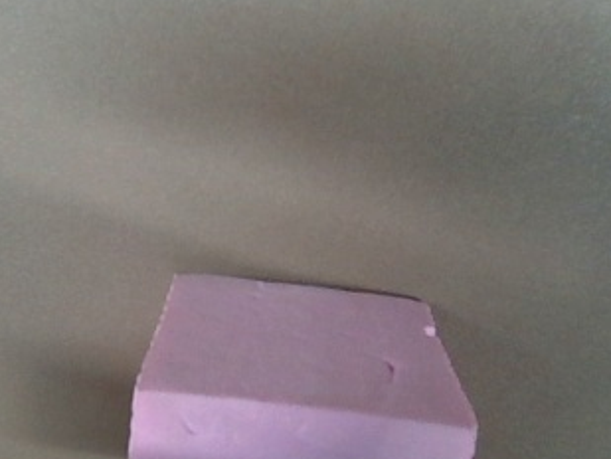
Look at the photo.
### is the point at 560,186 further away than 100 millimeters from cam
Yes.

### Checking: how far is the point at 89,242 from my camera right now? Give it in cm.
18.9 centimeters.

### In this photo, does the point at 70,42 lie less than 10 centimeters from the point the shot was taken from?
No.

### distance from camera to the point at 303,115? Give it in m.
0.180 meters.

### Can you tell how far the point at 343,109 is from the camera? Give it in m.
0.180 meters.

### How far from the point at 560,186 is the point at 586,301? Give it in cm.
3.1 centimeters.

